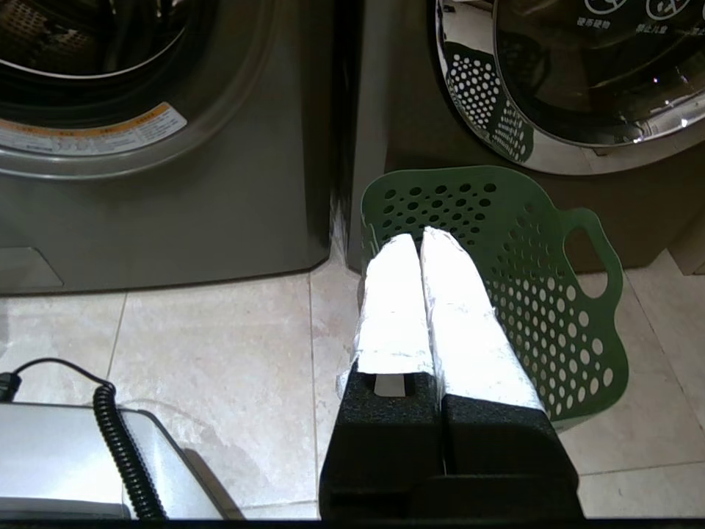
The range from the camera to the point at (128, 117) is 66.0 cm.
From the look of it, the point at (595, 44) is 56.4 cm from the camera.
The point at (277, 384) sits 82.8 cm from the camera.
The point at (9, 81) lies at roughly 64.9 cm from the camera.
The distance from the camera to the point at (124, 477) is 49.0 cm.
Between the point at (145, 173) and the point at (133, 445), the one that lies farther from the camera is the point at (145, 173).
The vector from the point at (9, 81) to the point at (128, 117) has a length of 15.6 cm.
